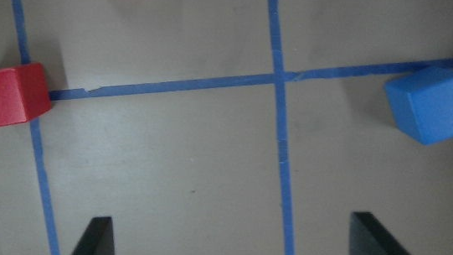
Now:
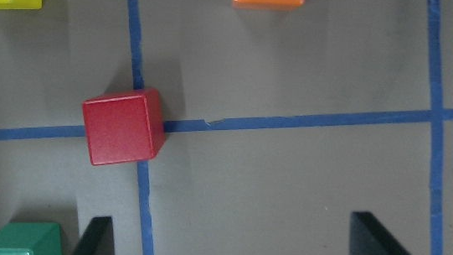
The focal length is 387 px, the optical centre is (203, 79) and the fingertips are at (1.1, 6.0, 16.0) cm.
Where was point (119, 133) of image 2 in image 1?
out of view
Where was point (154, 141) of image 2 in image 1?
[30, 107]
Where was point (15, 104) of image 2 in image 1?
out of view
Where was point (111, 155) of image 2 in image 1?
out of view
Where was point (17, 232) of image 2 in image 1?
out of view
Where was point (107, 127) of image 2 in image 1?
out of view
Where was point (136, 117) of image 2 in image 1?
[9, 88]
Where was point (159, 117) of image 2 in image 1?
[44, 88]
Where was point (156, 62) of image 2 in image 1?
[38, 40]
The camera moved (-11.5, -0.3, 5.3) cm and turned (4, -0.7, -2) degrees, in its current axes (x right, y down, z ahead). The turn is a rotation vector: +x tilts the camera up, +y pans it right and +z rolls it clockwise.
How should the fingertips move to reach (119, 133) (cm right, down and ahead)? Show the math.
Match in image 1: out of view, so can't triangulate
Depth ~ 28.4 cm
Right of the camera = (x - centre x) * depth / focal length = (119 - 203) * 28.4 / 387 = -6.2 cm
Down from the camera = (y - centre y) * depth / focal length = (133 - 79) * 28.4 / 387 = 4.0 cm
Offset = (right, down, depth) - fingertips = (-6.2, 4.0, 28.4) - (1.1, 6.0, 16.0) = (-7.3, -2.0, 12.4) cm
Between the fingers? no
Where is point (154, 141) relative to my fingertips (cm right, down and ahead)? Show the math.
Match in image 1: (30, 107)
Lens distortion: small
With the camera's turn undone = (30, 107) rotated by (-4, 0.7, 2) degrees = (33, 128)
Disparity in x = 33 - 154 = -121 px
Pixels from centre = 33 - 203 = -170 px
Depth = (focal length * move right - pixels from centre * move ahead) / disparity = (387 * (-11.5) - (-170) * 5.3) / (-121) = (-4450.5 - (-901)) / (-121) = -3549.5 / (-121) = 29.3 cm
Right of the camera = (x - centre x) * depth / focal length = (154 - 203) * 29.3 / 387 = -3.7 cm
Down from the camera = (y - centre y) * depth / focal length = (141 - 79) * 29.3 / 387 = 4.7 cm
Offset = (right, down, depth) - fingertips = (-3.7, 4.7, 29.3) - (1.1, 6.0, 16.0) = (-4.8, -1.3, 13.3) cm
Between the fingers? no
